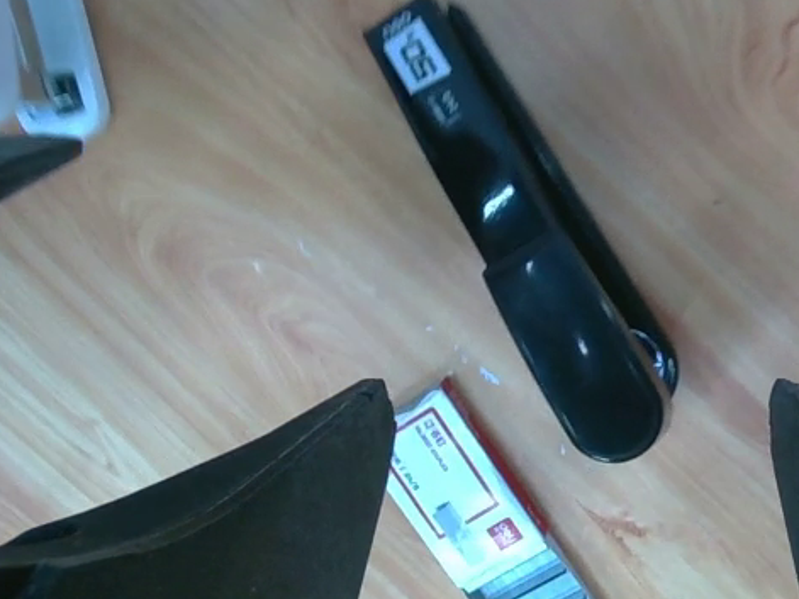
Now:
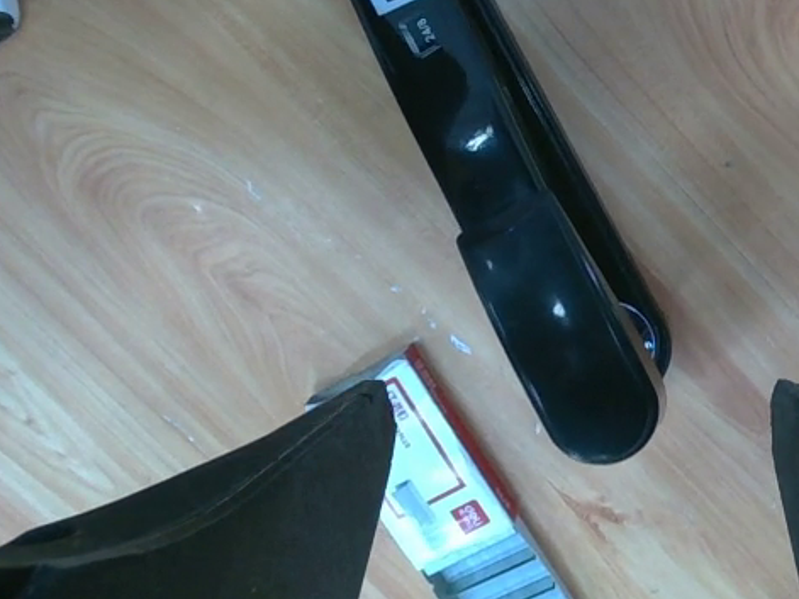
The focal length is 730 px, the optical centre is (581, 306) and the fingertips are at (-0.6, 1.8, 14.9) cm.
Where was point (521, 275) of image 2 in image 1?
[537, 301]
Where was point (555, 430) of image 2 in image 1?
[571, 431]
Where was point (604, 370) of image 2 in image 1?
[614, 381]
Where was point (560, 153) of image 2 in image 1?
[569, 199]
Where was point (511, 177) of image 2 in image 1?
[524, 218]
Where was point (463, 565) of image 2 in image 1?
[500, 582]
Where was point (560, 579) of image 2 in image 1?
[591, 593]
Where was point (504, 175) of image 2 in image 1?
[519, 217]
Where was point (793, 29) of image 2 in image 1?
[765, 82]
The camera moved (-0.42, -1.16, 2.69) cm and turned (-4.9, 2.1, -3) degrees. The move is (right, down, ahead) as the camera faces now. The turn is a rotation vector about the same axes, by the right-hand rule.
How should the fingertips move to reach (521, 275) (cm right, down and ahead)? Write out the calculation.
Match in image 1: (537, 301)
Lens distortion: small
Without the rotation = (537, 301) rotated by (4.9, -2.1, 3) degrees = (512, 235)
Parallax in y = 235 - 275 = -40 px
Pixels from centre = 235 - 306 = -71 px
Depth = (focal length * move down - pixels from centre * move ahead) / parallax = (730 * (-1.16) - (-71) * 2.69) / (-40) = (-846.8 - (-190.99)) / (-40) = -655.81 / (-40) = 16.4 cm
Right of the camera = (x - centre x) * depth / focal length = (521 - 581) * 16.4 / 730 = -1.3 cm
Down from the camera = (y - centre y) * depth / focal length = (275 - 306) * 16.4 / 730 = -0.7 cm
Offset = (right, down, depth) - fingertips = (-1.3, -0.7, 16.4) - (-0.6, 1.8, 14.9) = (-0.7, -2.5, 1.5) cm
Between the fingers? no
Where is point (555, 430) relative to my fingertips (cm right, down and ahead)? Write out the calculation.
Match in image 1: (571, 431)
Lens distortion: small
Without the rotation = (571, 431) rotated by (4.9, -2.1, 3) degrees = (540, 366)
Parallax in y = 366 - 430 = -64 px
Pixels from centre = 366 - 306 = 60 px
Depth = (focal length * move down - pixels from centre * move ahead) / parallax = (730 * (-1.16) - 60 * 2.69) / (-64) = (-846.8 - 161.4) / (-64) = -1008.2 / (-64) = 15.8 cm
Right of the camera = (x - centre x) * depth / focal length = (555 - 581) * 15.8 / 730 = -0.6 cm
Down from the camera = (y - centre y) * depth / focal length = (430 - 306) * 15.8 / 730 = 2.7 cm
Offset = (right, down, depth) - fingertips = (-0.6, 2.7, 15.8) - (-0.6, 1.8, 14.9) = (0.0, 0.9, 0.9) cm
Between the fingers? maybe
